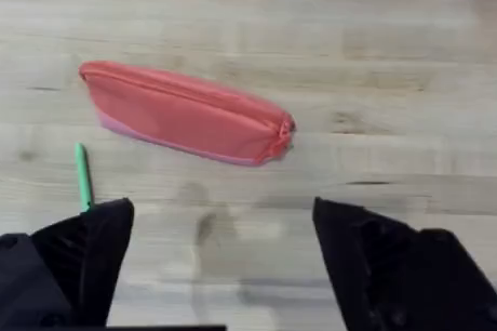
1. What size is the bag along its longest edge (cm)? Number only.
21.6
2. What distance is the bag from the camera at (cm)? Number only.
39.1
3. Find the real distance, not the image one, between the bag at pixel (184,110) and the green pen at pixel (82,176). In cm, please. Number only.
15.8
